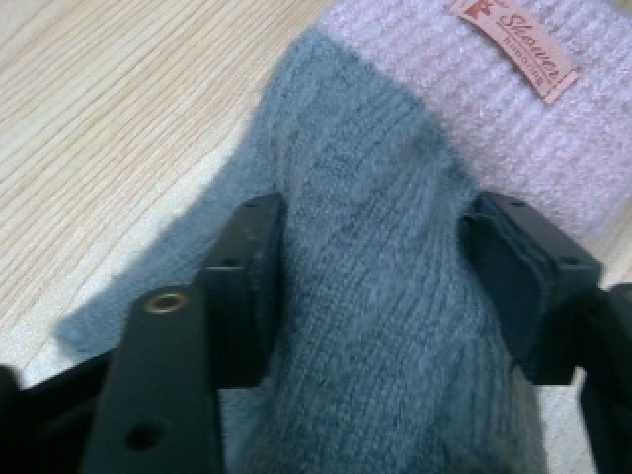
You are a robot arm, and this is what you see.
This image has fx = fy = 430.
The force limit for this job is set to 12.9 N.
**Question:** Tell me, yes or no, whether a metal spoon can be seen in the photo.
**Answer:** No, there is no metal spoon in view.

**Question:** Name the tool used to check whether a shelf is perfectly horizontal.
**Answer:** A spirit level

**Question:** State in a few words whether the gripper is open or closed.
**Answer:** Closed on the knitted fabric

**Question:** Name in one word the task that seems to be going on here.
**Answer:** Grasping

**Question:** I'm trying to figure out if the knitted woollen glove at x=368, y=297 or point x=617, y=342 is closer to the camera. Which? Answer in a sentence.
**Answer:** Out of the knitted woollen glove at x=368, y=297 and point x=617, y=342, closest to the camera is point x=617, y=342.

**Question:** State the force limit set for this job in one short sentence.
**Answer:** The force limit is 12.9 N.

